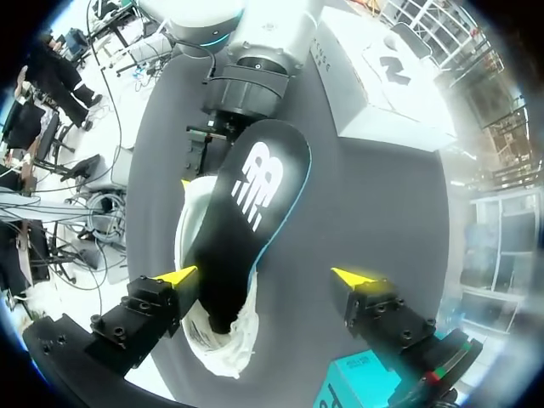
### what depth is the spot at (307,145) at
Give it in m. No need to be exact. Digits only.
0.11

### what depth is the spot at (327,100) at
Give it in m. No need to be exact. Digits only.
0.28

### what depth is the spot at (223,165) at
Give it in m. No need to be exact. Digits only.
0.13

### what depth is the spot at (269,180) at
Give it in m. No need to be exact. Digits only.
0.12

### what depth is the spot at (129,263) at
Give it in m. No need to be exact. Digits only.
0.24

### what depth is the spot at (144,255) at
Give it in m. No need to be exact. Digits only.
0.24

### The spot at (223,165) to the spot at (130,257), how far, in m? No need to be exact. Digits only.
0.26

